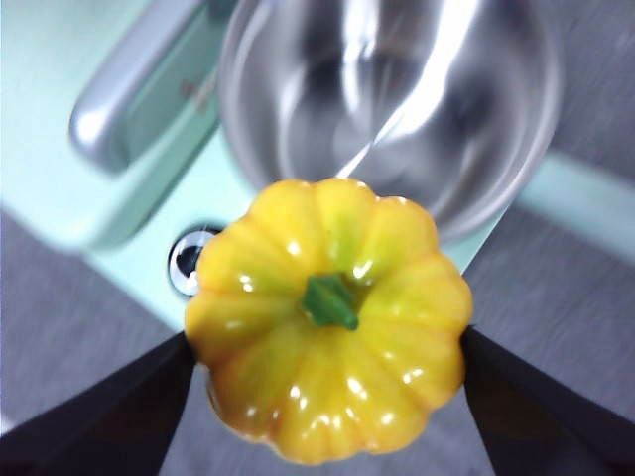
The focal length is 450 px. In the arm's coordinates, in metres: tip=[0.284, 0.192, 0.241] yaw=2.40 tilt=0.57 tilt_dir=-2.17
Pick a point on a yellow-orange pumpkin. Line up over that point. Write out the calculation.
Yellow-orange pumpkin: pixel (327, 317)
Going straight down, the gripper lands at: (328, 343)
Gap right in the image ≈ 0.002 m
Gap up in the image ≈ 0.007 m
Image right, in the arm's axes = (cos(yaw), sin(yaw)) = (cos(2.40), sin(2.40)) = (-0.737, 0.675)
Image up, in the arm's axes = (-sin(yaw), cos(yaw)) = (-0.675, -0.737)
Move = gap right · image right + gap up · image up = 0.002 · (-0.737, 0.675) + 0.007 · (-0.675, -0.737) = (-0.006, -0.004) m
Goal = tip + move = (0.284, 0.192) + (-0.006, -0.004) = (0.278, 0.188) m
Distance to move = √((-0.006)² + (-0.004)²) = 0.007 m
Lined up to begin with (within 0.02 m)? 0.007 < 0.02, so yes
